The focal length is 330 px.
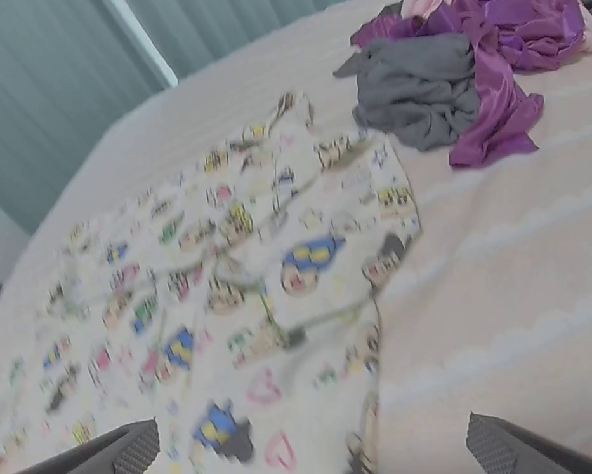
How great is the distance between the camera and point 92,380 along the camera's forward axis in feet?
0.94

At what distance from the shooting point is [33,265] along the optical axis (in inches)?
26.09

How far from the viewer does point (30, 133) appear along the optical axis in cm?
162.9

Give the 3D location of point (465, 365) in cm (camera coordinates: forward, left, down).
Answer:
(16.9, -9.9, 7.4)

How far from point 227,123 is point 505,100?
1.593 ft

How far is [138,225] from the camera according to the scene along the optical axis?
0.47 metres

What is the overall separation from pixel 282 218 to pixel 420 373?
0.20 m

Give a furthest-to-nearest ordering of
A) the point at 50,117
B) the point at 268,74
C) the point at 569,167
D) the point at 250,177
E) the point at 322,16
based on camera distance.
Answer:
the point at 50,117 → the point at 322,16 → the point at 268,74 → the point at 250,177 → the point at 569,167

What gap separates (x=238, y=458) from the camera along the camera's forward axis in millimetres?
182

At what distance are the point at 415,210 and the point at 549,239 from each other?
10.7cm

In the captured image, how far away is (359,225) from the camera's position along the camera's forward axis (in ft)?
0.89

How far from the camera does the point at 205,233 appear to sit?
369 mm

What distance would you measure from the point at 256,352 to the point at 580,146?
32.8 cm

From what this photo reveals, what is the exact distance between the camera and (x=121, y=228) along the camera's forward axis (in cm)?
48.8

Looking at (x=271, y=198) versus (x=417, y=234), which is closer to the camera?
(x=417, y=234)

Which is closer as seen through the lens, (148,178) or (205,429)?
(205,429)

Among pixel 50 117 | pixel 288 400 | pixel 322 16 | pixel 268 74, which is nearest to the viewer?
pixel 288 400

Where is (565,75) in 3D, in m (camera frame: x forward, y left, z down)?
(0.307, -0.325, -0.202)

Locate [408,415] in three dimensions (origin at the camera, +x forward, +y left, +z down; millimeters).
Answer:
(165, -65, 101)

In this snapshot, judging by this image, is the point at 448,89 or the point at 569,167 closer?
the point at 569,167

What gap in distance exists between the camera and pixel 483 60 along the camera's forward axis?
0.27 meters

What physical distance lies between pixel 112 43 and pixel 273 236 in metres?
1.73

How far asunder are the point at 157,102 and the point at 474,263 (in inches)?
51.80
